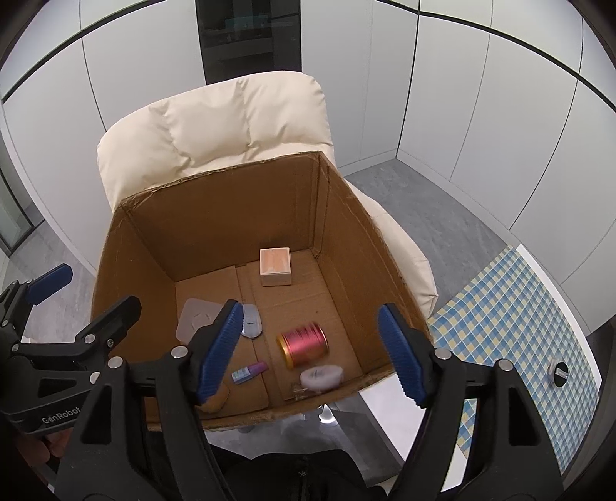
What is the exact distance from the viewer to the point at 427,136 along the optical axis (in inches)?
46.63

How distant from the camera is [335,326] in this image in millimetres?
375

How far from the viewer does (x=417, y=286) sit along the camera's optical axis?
31.7 cm

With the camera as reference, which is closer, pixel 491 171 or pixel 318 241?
pixel 318 241

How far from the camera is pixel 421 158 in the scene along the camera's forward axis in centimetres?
130.6

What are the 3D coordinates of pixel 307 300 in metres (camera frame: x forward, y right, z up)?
(0.402, -0.003, -0.100)

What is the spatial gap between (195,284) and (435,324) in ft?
1.41

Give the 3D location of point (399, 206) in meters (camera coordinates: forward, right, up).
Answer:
(1.172, 0.478, 0.189)

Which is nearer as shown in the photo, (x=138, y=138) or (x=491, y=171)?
(x=138, y=138)

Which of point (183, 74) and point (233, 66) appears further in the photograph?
point (233, 66)

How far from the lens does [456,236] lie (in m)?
1.04

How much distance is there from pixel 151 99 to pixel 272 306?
2.373 ft

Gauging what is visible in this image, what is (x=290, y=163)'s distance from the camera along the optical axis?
30.6 cm

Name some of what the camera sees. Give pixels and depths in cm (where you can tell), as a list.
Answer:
- gold lid [284,351]: 30.0 cm
- small clear white-capped bottle [322,378]
- open cardboard box [216,208]: 32.0 cm
- little purple-capped bottle [249,372]: 29.8 cm
- small grey oval case [251,326]: 35.1 cm
- tan round disc [216,401]: 27.3 cm

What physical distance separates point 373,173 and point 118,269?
4.532 feet

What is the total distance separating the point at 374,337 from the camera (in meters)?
0.28

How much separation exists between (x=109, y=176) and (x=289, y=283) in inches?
16.31

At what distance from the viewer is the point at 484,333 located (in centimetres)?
30.2
